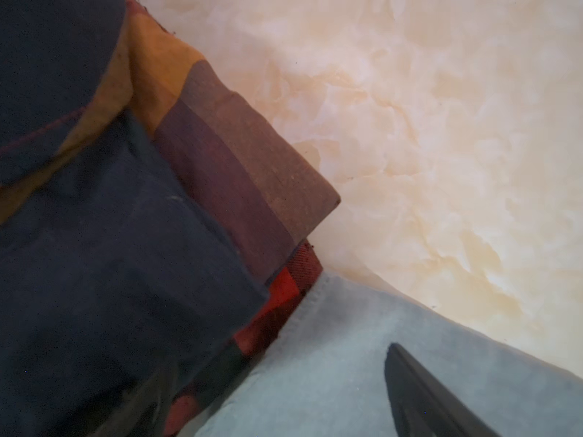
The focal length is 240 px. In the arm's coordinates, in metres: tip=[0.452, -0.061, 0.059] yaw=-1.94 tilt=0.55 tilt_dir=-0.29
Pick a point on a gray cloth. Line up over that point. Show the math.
Gray cloth: at (488, 374)
Where the gripper would land: (280, 319)
Offset right in the image ≈ 0.114 m
Offset up in the image ≈ -0.027 m
Image right, in the arm's axes = (cos(yaw), sin(yaw)) = (cos(-1.94), sin(-1.94)) = (-0.361, -0.933)
Image up, in the arm's axes = (-sin(yaw), cos(yaw)) = (0.933, -0.361)
Move = offset right * image right + offset up * image up = 0.114 * (-0.361, -0.933) + (-0.027) * (0.933, -0.361) = (-0.066, -0.097) m
New position = tip + move = (0.452, -0.061) + (-0.066, -0.097) = (0.386, -0.158) m
Distance to move = sqrt((-0.066)^2 + (-0.097)^2) = 0.117 m
Already lined up (within 0.02 m)? 0.117 >= 0.02, so no
